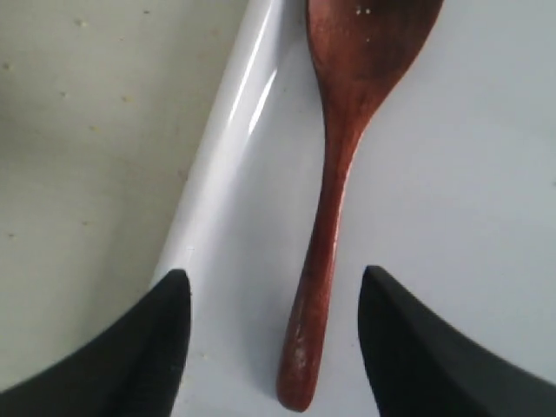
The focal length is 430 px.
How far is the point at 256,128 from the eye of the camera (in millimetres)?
160

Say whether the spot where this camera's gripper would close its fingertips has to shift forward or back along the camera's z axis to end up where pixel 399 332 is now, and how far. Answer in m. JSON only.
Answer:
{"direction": "back", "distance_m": 0.033}

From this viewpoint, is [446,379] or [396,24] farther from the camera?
[396,24]

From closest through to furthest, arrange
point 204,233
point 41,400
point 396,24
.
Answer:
point 41,400, point 396,24, point 204,233

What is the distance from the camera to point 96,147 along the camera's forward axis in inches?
6.47

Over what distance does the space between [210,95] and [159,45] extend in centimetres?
2.6

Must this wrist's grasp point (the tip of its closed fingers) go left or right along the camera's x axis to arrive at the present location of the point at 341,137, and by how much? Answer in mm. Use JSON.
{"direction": "right", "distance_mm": 24}

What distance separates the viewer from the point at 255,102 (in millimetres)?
157

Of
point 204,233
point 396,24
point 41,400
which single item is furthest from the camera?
point 204,233

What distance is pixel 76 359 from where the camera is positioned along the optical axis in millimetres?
74

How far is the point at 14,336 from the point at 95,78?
11.2cm

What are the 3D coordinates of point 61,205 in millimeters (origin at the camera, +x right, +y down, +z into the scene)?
(-84, 4, 169)

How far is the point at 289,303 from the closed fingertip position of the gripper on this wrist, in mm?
54

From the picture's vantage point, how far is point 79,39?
158 millimetres

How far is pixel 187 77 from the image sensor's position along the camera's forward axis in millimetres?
158

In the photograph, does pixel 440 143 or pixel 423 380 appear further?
pixel 440 143

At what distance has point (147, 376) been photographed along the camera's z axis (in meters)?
0.08

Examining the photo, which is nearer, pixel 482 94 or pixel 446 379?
pixel 446 379

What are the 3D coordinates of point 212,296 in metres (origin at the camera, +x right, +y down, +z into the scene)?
(-0.026, 0.041, 0.173)

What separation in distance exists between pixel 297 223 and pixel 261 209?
0.60 inches

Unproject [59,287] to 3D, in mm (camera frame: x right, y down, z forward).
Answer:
(-88, 38, 175)

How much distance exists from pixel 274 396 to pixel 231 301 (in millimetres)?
45

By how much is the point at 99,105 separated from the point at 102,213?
0.04 meters

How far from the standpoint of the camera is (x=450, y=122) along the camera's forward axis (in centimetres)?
15.8

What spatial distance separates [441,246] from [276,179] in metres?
0.07

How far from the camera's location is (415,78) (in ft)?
0.51

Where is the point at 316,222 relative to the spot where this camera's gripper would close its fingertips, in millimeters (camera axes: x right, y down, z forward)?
(16, -21, 37)
